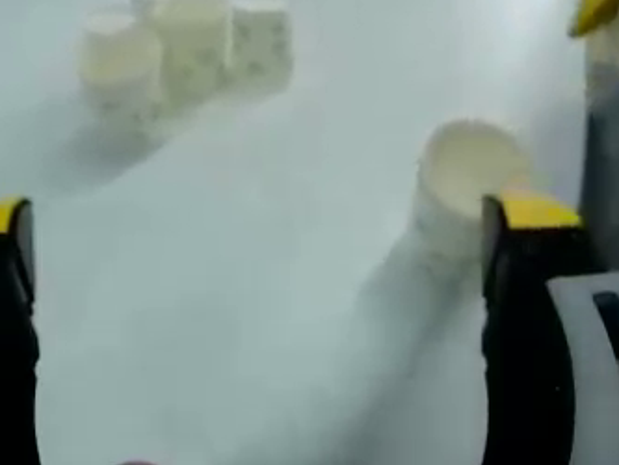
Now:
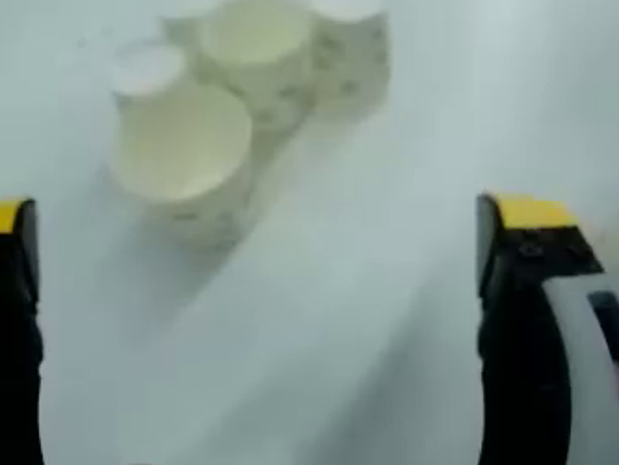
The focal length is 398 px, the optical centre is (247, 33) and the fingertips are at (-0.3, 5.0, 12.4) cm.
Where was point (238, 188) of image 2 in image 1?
[147, 97]
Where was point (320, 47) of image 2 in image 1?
[237, 34]
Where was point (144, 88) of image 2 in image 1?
[106, 30]
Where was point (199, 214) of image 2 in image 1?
[117, 107]
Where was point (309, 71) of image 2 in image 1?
[229, 53]
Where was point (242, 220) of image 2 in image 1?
[148, 130]
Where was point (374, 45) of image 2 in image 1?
[274, 35]
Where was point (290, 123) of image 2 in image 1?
[207, 89]
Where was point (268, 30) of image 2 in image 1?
[199, 11]
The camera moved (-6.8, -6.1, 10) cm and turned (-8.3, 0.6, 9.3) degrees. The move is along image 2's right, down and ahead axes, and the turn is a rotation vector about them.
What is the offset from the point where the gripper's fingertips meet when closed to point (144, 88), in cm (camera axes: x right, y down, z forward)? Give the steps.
Same point in image 1: (106, 30)
Lens distortion: small
Corrected for the turn = (106, 30) rotated by (8.3, -0.6, -9.3) degrees = (97, -4)
Parallax in y = -4 - 88 = -92 px
Pixels from centre = -4 - 33 = -37 px
Depth = (focal length * move down - pixels from centre * move ahead) / parallax = (398 * (-6.1) - (-37) * 10) / (-92) = (-2427.8 - (-370)) / (-92) = -2057.8 / (-92) = 22.4 cm
Right of the camera: about -6.0 cm
Down from the camera: about 3.2 cm
Offset = (right, down, depth) - fingertips = (-6.0, 3.2, 22.4) - (-0.3, 5.0, 12.4) = (-5.7, -1.8, 10.0) cm
Would the fingertips close on that exact spot? no
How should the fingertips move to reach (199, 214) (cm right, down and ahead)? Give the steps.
Same point in image 1: (117, 107)
Lens distortion: large, but it mostly cancels out here
Corrected for the turn = (117, 107) rotated by (8.3, -0.6, -9.3) degrees = (124, 69)
Parallax in y = 69 - 214 = -145 px
Pixels from centre = 69 - 33 = 36 px
Depth = (focal length * move down - pixels from centre * move ahead) / parallax = (398 * (-6.1) - 36 * 10) / (-145) = (-2427.8 - 360) / (-145) = -2787.8 / (-145) = 19.2 cm
Right of the camera: about -2.5 cm
Down from the camera: about 9.5 cm
Offset = (right, down, depth) - fingertips = (-2.5, 9.5, 19.2) - (-0.3, 5.0, 12.4) = (-2.2, 4.5, 6.8) cm
Would the fingertips close on that exact spot? no
